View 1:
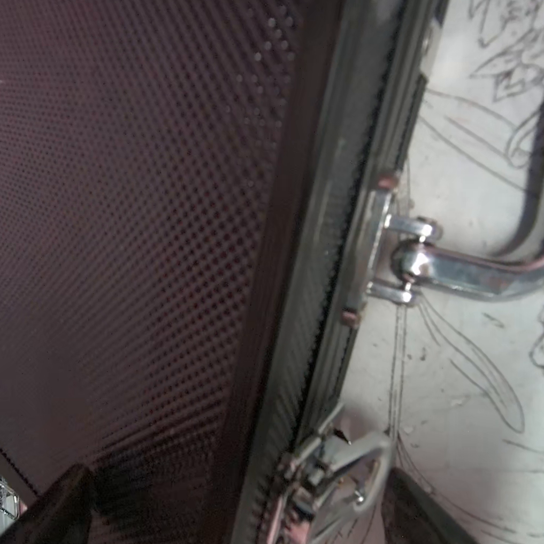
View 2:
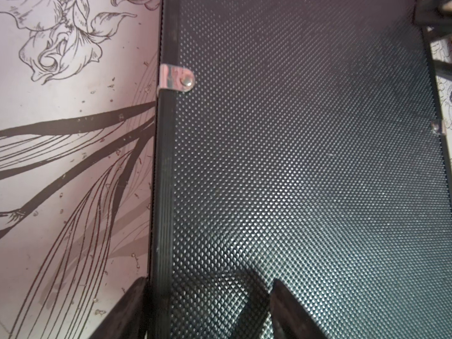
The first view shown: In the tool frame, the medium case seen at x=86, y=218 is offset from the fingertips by 3.8 centimetres to the left, 6.1 centimetres up and 2.5 centimetres forward.
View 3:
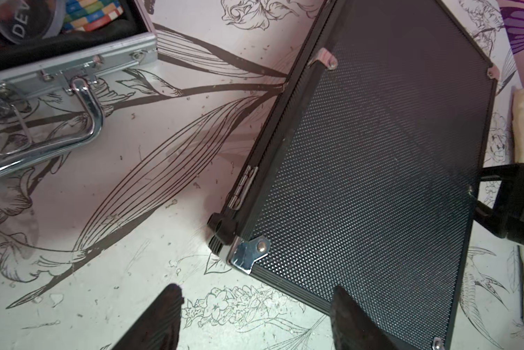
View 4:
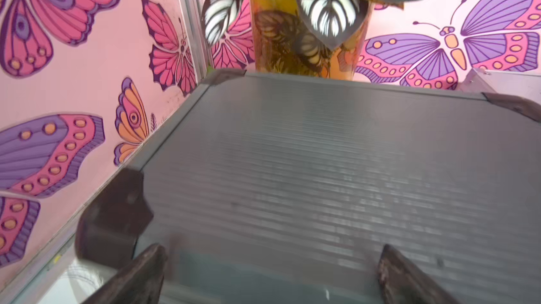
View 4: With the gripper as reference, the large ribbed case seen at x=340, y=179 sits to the right.
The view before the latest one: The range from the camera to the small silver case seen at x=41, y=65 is 13.1 centimetres.
